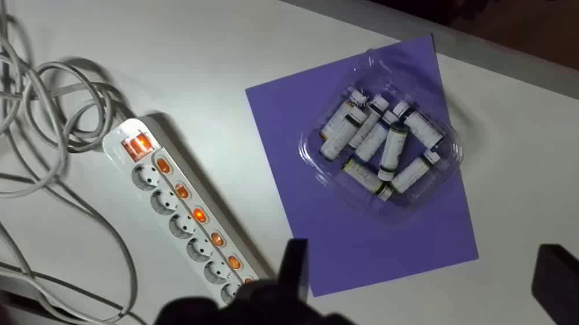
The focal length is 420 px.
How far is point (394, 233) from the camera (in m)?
0.627
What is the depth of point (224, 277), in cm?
63.1
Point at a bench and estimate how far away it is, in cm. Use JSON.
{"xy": [549, 167], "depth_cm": 58.9}
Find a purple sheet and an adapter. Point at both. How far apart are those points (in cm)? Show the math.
Purple sheet: pixel (376, 248), depth: about 63.5 cm
Adapter: pixel (189, 217), depth: about 60.5 cm
Difference across the image: about 27.3 cm
Depth difference = 63.5 - 60.5 = 3.0 cm
Total distance = sqrt(difference across the image^2 + depth difference^2) = sqrt(27.3^2 + 3.0^2) = 27.5 cm
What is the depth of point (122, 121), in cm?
58.7
